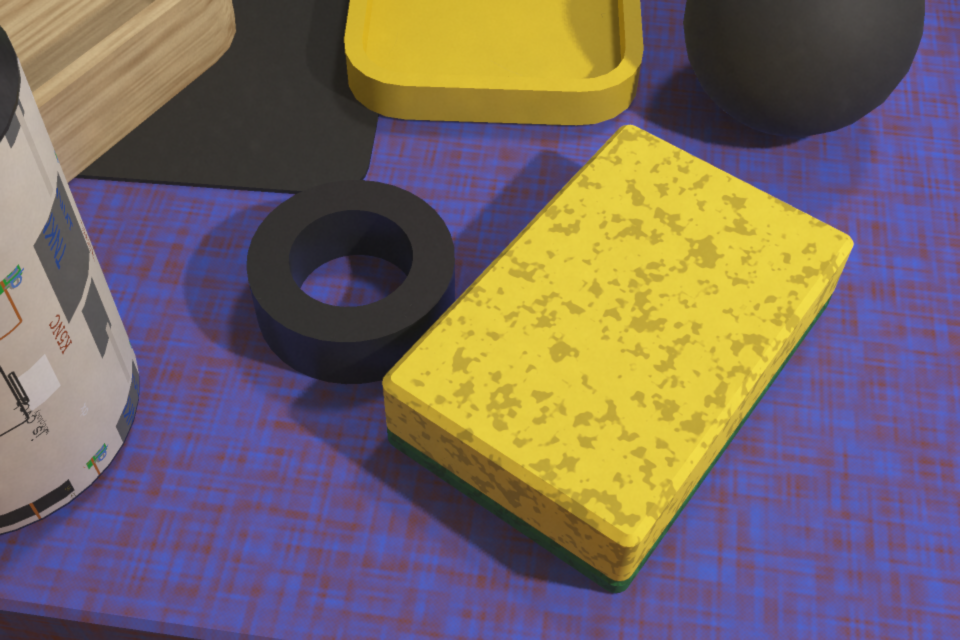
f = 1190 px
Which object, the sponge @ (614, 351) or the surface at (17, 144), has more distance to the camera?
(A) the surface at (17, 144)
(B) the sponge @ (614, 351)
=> B
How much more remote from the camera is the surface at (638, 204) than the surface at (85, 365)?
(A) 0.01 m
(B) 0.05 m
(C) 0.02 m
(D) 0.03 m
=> B
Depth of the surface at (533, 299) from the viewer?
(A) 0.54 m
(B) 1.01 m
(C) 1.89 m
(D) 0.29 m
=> D
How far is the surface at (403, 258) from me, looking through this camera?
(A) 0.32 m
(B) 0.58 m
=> A
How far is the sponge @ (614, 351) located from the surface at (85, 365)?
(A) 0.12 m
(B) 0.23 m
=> A
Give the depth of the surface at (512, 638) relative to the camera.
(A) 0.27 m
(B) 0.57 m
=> A
